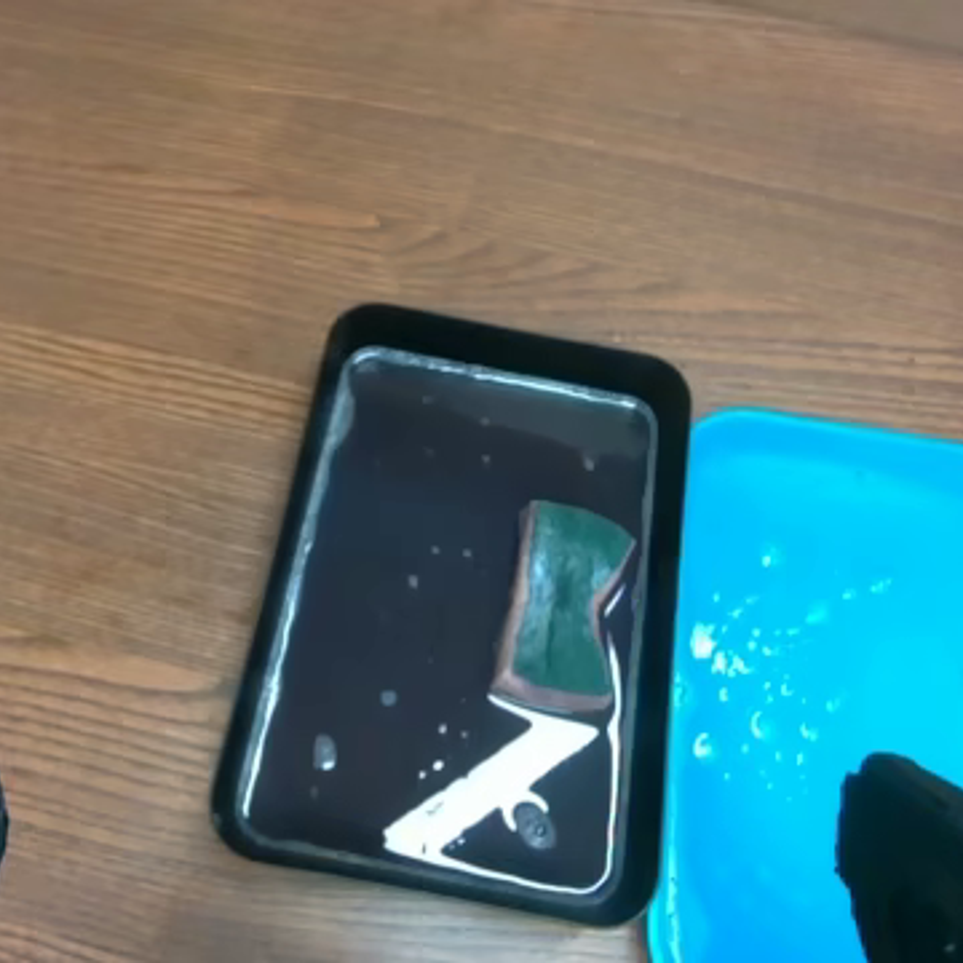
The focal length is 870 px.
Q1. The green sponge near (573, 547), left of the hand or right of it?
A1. right

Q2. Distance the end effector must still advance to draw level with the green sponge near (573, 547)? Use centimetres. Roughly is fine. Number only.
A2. 28

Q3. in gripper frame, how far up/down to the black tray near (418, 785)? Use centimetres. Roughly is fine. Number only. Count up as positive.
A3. -22

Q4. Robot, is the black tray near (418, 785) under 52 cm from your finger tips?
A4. Yep.

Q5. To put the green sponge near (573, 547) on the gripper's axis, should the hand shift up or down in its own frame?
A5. down

